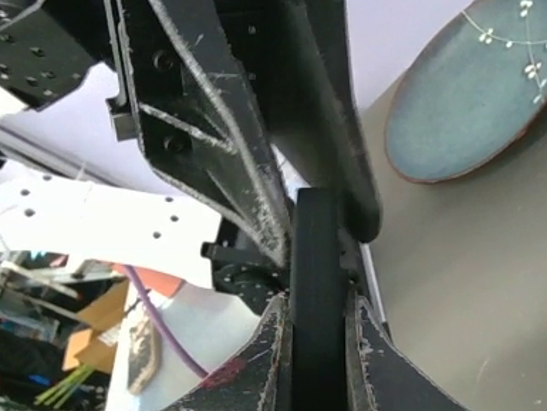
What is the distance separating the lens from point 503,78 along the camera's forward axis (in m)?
0.49

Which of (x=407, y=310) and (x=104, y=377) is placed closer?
(x=407, y=310)

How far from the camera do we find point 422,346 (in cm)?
43.1

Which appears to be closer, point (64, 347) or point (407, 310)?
point (407, 310)

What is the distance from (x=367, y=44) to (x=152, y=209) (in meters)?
0.37

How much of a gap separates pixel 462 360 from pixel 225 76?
315 millimetres

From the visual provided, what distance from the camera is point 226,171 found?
17.6 centimetres

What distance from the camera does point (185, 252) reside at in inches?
17.96

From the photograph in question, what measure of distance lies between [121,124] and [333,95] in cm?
8.3

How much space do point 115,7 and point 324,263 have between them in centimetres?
11.3

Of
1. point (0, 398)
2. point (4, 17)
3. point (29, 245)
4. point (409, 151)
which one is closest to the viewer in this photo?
point (4, 17)

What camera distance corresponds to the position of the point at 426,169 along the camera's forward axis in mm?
498

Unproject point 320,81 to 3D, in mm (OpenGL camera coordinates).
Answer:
(14, 37, -170)

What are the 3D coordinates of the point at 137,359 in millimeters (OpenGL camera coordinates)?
(-208, -237, -876)

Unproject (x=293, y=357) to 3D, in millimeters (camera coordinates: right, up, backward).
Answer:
(4, -27, -100)

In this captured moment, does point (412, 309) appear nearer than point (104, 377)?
Yes

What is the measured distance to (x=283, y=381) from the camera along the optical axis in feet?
0.30

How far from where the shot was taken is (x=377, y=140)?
63.5 cm

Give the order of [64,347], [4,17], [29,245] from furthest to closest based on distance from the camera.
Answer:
[64,347], [29,245], [4,17]

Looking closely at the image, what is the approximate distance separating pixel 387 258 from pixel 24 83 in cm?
33.7

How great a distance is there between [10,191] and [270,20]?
0.34 meters

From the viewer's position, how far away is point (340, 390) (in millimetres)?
115

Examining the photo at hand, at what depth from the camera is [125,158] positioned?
2.616 ft
